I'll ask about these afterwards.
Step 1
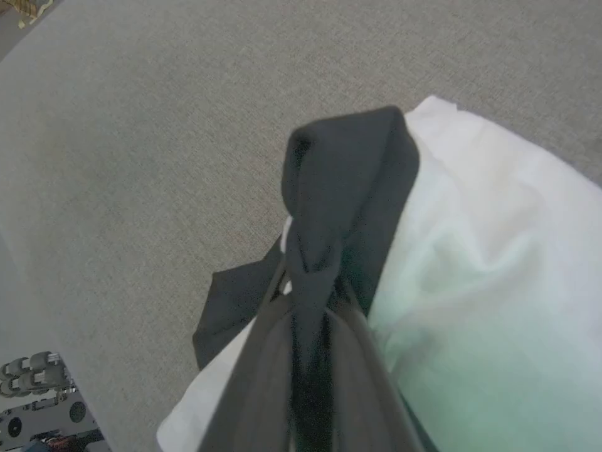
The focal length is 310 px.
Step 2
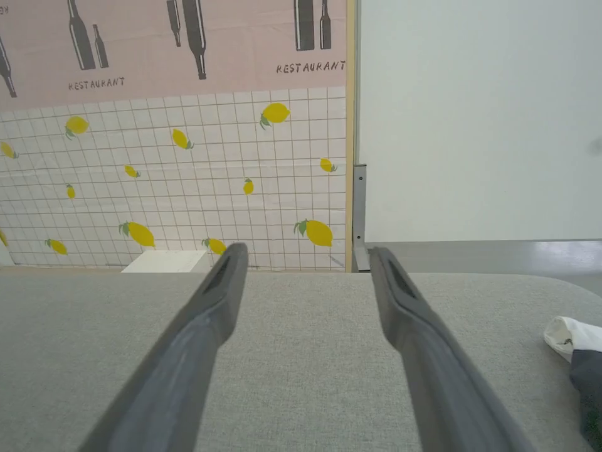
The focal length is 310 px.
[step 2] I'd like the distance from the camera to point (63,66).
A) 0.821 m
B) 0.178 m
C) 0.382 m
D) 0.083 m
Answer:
A)
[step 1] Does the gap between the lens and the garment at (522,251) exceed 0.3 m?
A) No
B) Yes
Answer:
A)
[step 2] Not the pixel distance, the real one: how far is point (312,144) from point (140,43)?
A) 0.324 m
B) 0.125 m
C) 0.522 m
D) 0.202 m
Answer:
C)
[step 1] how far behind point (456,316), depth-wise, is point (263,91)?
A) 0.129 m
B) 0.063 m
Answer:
B)
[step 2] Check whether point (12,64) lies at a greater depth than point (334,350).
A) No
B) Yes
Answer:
B)
